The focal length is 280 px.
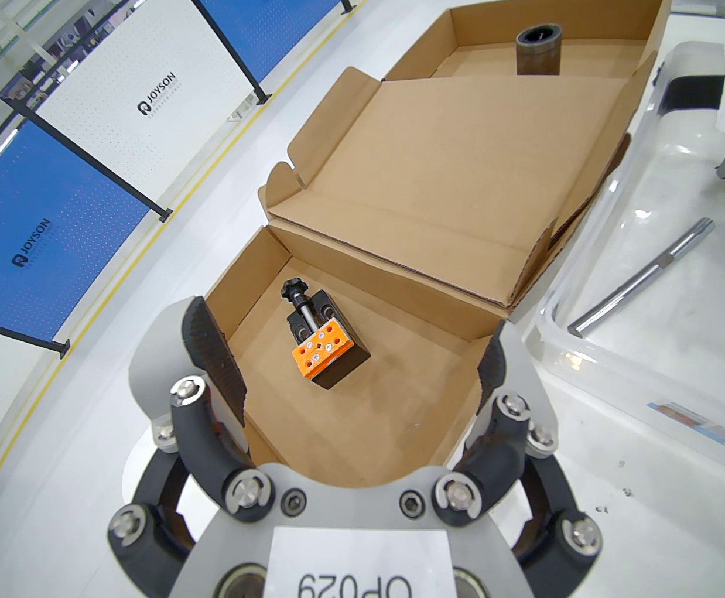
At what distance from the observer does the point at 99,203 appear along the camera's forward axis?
74.42 inches

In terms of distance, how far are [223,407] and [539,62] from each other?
47.8cm

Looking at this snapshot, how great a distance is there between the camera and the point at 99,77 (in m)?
1.598

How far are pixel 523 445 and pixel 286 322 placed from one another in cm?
31.5

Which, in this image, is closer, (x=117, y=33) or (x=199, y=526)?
(x=199, y=526)

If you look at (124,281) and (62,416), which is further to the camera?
(124,281)

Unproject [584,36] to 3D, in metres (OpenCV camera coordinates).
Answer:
(0.327, -0.385, 0.389)

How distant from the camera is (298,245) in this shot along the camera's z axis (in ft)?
1.161

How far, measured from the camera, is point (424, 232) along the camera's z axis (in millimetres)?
268

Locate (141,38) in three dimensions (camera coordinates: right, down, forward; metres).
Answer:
(-1.476, -1.753, 1.677)

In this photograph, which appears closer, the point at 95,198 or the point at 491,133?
the point at 491,133

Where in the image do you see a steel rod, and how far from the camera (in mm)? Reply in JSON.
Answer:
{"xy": [642, 279], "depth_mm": 221}

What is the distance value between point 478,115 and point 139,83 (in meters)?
2.587

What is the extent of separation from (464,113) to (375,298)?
23.1 centimetres

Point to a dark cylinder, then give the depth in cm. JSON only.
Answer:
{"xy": [537, 50], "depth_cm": 32.1}

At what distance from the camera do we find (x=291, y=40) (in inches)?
99.32

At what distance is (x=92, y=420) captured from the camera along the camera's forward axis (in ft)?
4.749

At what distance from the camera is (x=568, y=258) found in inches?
6.50

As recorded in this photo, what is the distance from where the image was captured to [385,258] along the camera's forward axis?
252 mm
